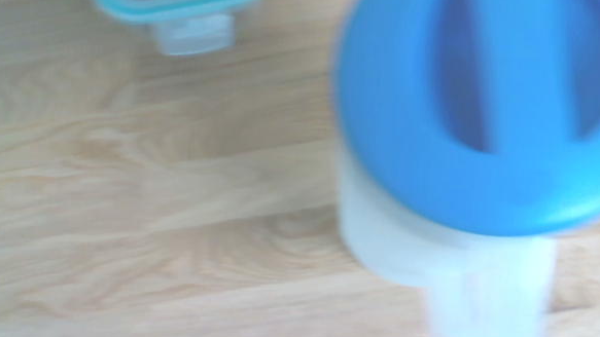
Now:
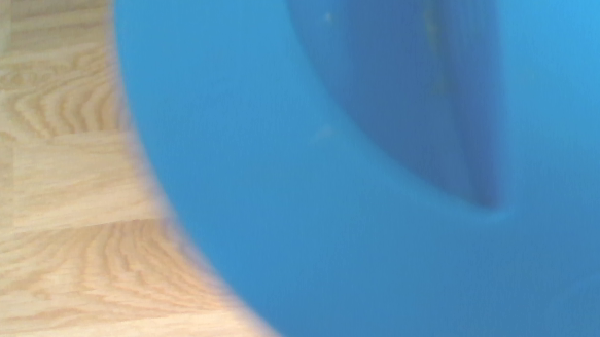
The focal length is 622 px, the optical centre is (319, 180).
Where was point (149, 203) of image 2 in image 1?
[242, 208]
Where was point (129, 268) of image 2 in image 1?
[229, 254]
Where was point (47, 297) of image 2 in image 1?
[173, 276]
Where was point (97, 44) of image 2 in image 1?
[199, 97]
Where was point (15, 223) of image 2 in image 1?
[147, 225]
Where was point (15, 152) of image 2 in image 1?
[145, 175]
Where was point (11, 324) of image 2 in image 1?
[148, 296]
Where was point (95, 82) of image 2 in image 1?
[199, 124]
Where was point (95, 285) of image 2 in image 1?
[206, 267]
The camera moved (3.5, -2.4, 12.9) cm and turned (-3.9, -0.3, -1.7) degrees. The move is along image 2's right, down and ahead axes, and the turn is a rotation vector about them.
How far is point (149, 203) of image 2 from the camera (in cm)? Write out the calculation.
In image 1: (242, 208)
Lens distortion: small
Without the rotation = (242, 208) rotated by (3.9, 0.3, 1.7) degrees = (245, 163)
Parallax in x = 245 - 149 = 96 px
Pixels from centre = 245 - 319 = -74 px
Depth = (focal length × move right - pixels from centre × move ahead) / parallax = (622 × 3.5 - (-74) × 12.9) / 96 = (2177 - (-954.6)) / 96 = 3131.6 / 96 = 32.6 cm
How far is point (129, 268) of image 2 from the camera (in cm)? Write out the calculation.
In image 1: (229, 254)
Lens distortion: small
Without the rotation = (229, 254) rotated by (3.9, 0.3, 1.7) degrees = (231, 209)
Parallax in x = 231 - 129 = 102 px
Pixels from centre = 231 - 319 = -88 px
Depth = (focal length × move right - pixels from centre × move ahead) / parallax = (622 × 3.5 - (-88) × 12.9) / 102 = (2177 - (-1135.2)) / 102 = 3312.2 / 102 = 32.5 cm
